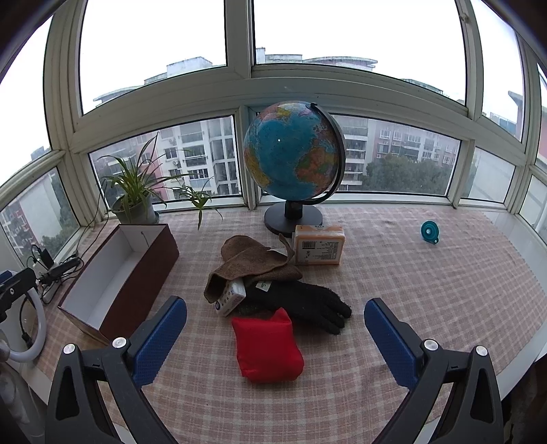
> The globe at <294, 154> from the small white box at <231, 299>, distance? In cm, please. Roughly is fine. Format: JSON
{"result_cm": 29}
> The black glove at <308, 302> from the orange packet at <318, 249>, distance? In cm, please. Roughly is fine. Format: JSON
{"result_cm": 14}
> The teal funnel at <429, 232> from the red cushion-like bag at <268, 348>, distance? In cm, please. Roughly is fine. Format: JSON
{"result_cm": 59}
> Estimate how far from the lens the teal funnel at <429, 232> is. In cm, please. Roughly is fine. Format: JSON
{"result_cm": 54}
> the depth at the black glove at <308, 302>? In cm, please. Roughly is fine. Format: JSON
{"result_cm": 36}
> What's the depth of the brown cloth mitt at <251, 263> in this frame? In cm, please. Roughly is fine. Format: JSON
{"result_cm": 42}
